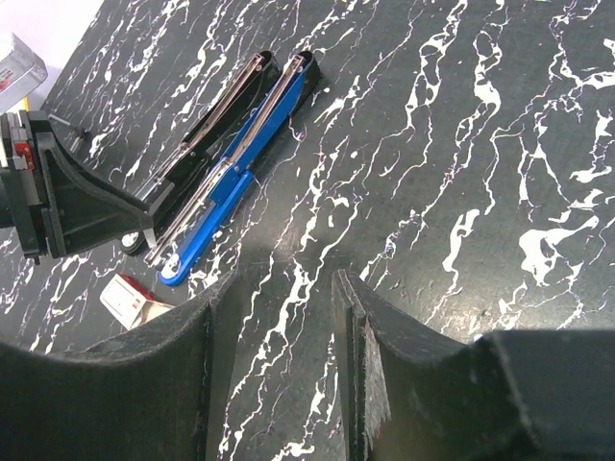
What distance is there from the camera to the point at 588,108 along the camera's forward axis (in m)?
0.274

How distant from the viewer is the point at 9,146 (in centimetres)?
24.8

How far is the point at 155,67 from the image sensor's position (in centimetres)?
57.4

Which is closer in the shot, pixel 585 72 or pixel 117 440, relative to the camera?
pixel 117 440

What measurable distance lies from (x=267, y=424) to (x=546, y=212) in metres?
0.269

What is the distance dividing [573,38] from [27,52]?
1.281 feet

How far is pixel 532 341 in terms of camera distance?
0.035 metres

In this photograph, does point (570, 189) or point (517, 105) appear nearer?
point (570, 189)

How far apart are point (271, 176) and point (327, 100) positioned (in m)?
0.098

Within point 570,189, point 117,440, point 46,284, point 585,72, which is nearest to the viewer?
point 117,440

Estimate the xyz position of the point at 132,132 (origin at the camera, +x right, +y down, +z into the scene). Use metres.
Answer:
(-0.257, -0.149, 0.547)

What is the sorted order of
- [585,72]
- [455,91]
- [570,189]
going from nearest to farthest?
[570,189] < [585,72] < [455,91]

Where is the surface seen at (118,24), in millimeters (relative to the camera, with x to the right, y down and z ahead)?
(-347, -384, 685)

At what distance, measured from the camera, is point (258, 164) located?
0.410m

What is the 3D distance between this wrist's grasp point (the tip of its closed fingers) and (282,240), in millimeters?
214

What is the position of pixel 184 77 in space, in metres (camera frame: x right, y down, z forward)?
(-0.173, -0.221, 0.529)

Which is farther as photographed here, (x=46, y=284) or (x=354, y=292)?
(x=46, y=284)

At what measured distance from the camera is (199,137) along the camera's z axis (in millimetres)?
430

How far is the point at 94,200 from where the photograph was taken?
30.5 centimetres

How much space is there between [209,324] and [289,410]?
0.237m

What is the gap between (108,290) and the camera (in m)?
0.431

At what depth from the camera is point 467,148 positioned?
0.307 m

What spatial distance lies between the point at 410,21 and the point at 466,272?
0.261m

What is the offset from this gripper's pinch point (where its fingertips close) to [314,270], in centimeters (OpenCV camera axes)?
(1.4, 1.5, 18.7)

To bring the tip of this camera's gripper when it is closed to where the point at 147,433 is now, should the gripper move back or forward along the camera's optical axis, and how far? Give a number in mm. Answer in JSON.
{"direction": "back", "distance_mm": 86}

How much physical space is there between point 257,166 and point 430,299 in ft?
0.750

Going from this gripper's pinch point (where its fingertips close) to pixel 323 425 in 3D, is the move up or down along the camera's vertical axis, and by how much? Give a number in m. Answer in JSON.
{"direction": "down", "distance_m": 0.131}
